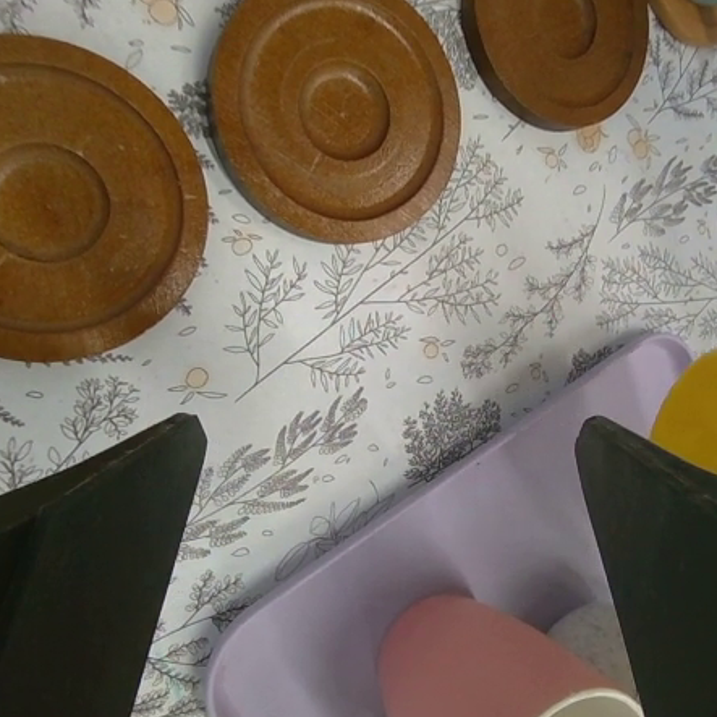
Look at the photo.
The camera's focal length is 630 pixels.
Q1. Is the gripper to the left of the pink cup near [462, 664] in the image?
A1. yes

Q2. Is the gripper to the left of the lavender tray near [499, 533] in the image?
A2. yes

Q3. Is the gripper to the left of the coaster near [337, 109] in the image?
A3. no

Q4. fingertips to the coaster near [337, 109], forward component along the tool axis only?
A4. 16.2 centimeters forward.

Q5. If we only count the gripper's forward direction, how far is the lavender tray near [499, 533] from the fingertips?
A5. Approx. 5.3 centimeters.

